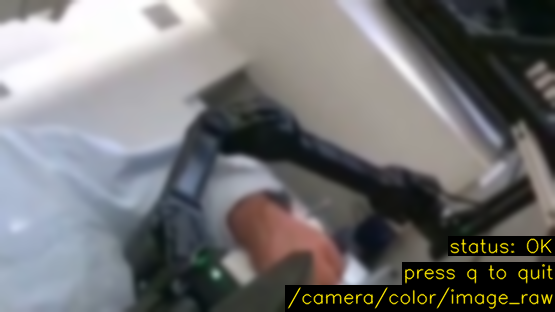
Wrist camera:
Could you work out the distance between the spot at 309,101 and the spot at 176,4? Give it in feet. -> Close to 4.2 ft.
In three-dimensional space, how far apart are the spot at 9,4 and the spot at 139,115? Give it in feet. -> It comes to 3.4 ft.
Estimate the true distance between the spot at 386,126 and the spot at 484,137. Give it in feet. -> About 2.5 ft apart.
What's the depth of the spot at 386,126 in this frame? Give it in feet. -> The spot at 386,126 sits about 14.8 ft away.
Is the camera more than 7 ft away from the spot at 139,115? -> yes
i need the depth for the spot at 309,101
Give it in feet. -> Around 15.8 ft.
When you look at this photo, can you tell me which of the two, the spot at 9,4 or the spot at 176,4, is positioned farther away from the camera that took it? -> The spot at 176,4, I'd say.
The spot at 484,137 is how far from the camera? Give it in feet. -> About 14.3 ft.
